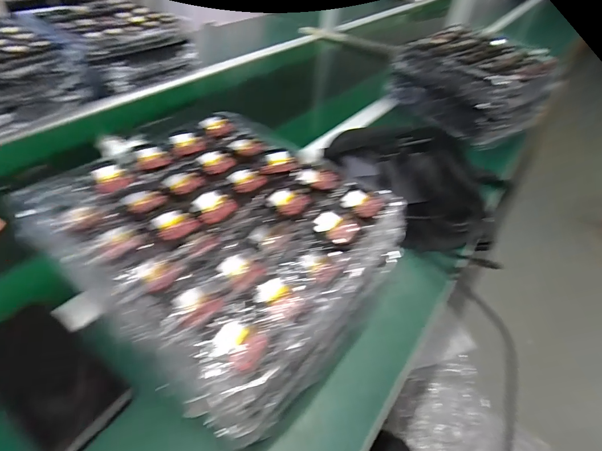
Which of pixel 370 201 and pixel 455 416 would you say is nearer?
pixel 370 201

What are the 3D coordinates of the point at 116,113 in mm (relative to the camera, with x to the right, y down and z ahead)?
(-434, -264, 809)

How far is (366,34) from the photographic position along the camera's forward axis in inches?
73.60

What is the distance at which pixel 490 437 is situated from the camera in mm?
903

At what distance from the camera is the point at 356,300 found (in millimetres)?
356

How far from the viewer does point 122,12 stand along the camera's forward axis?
0.856 metres

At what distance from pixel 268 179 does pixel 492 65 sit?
61.7 centimetres

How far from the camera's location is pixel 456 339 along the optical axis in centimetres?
116.3

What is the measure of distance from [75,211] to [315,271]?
0.239m

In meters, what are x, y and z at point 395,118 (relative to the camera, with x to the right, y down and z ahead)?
(0.216, -0.243, 0.786)

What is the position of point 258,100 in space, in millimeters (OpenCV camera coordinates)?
(-188, -555, 1531)

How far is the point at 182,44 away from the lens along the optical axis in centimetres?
86.7

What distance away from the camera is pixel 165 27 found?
82.1cm

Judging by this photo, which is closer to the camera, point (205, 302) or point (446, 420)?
point (205, 302)

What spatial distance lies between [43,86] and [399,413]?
3.782 feet

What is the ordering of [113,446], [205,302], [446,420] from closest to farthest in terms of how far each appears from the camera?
1. [205,302]
2. [113,446]
3. [446,420]

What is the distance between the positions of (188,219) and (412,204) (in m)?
0.321

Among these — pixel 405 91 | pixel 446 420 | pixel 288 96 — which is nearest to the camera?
pixel 405 91

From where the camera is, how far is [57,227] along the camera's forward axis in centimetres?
32.0

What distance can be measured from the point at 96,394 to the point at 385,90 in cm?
83.6

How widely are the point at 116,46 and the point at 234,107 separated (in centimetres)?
83.3

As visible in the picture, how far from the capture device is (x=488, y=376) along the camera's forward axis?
3.355 feet

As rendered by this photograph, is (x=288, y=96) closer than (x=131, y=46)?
No
